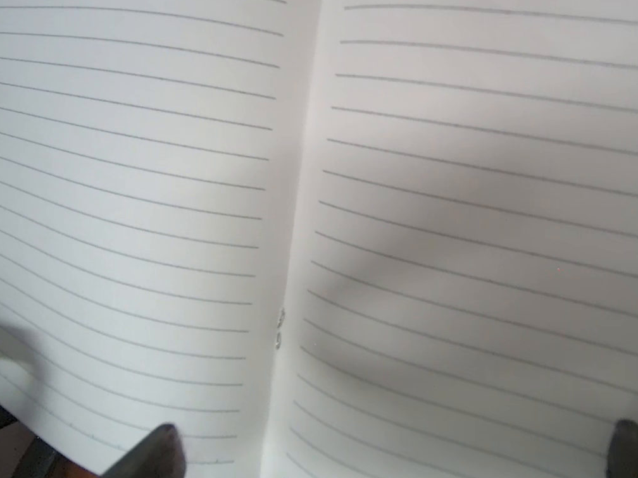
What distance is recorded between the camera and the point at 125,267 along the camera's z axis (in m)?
0.149

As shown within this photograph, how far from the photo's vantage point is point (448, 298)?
0.342ft

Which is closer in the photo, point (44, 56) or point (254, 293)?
point (254, 293)

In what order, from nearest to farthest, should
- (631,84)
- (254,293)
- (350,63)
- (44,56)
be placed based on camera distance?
(631,84)
(350,63)
(254,293)
(44,56)

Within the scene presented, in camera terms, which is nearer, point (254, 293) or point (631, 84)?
point (631, 84)

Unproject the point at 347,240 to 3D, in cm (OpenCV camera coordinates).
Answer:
(0.8, 0.0, 11.7)

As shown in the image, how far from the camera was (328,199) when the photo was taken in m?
0.120

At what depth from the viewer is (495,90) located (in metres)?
0.092

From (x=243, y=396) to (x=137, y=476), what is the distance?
0.173 feet

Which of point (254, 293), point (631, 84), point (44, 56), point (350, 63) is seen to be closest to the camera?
point (631, 84)

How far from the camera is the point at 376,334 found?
0.378 feet

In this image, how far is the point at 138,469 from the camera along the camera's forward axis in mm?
90

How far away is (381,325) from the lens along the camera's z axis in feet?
0.375

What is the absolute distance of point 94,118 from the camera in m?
0.152

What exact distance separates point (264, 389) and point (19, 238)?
0.108 m

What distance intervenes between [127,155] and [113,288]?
0.040m

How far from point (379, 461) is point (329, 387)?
2.3 centimetres

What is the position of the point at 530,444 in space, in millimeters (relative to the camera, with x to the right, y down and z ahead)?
(51, 46, 97)

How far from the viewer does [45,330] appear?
173 mm

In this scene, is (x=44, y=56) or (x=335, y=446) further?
(x=44, y=56)

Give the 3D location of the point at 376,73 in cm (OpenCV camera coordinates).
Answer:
(1.5, -4.1, 10.8)

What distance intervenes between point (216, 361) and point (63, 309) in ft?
0.201

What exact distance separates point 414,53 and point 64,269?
13.4 centimetres
